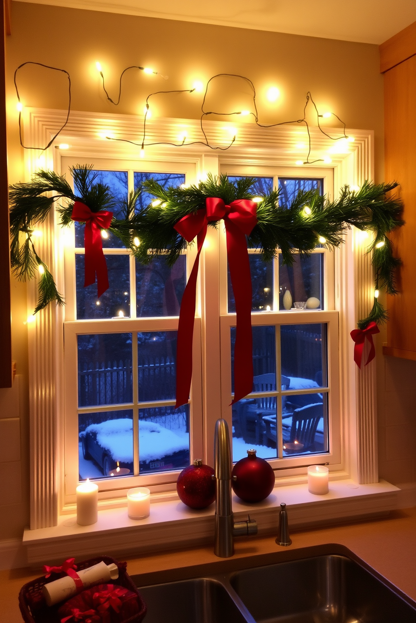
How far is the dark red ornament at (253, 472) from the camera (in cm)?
166.9
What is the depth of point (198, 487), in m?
1.63
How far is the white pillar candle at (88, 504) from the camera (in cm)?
156.9
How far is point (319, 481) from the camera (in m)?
1.78
